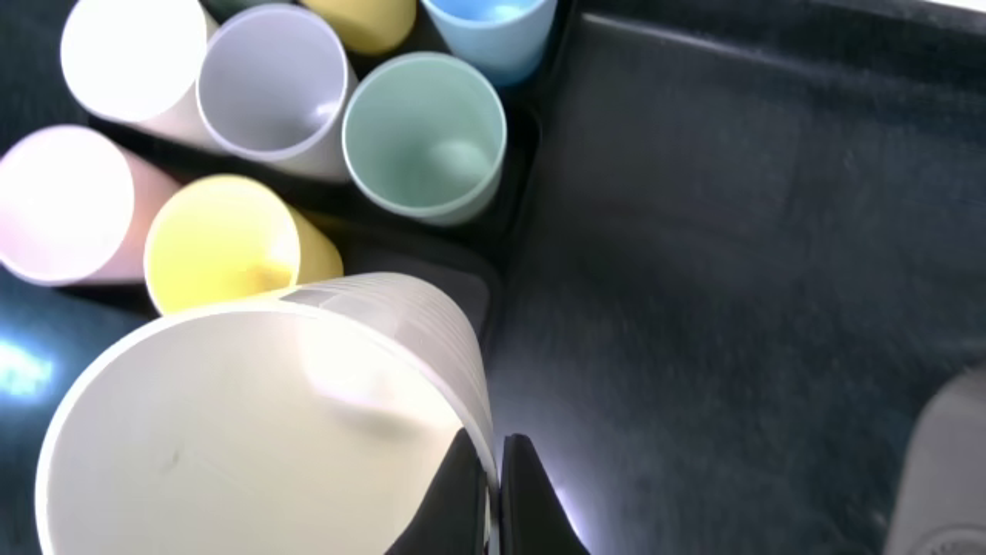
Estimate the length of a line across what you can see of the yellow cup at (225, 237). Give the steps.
Physical size ~ 8.0 cm
Edges: (143, 256), (306, 219)
Size in pixels = sqrt((306 - 143)**2 + (256 - 219)**2) = 167 px
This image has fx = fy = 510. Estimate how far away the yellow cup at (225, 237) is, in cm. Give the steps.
Depth = focal length * physical size / size in pixels = 510 * 8.0 / 167 = 24.4 cm
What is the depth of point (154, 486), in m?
0.107
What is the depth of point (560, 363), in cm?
30.6
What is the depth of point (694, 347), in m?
0.302
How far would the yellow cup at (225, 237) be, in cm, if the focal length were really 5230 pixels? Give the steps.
Depth = focal length * physical size / size in pixels = 5230 * 8.0 / 167 = 250.5 cm
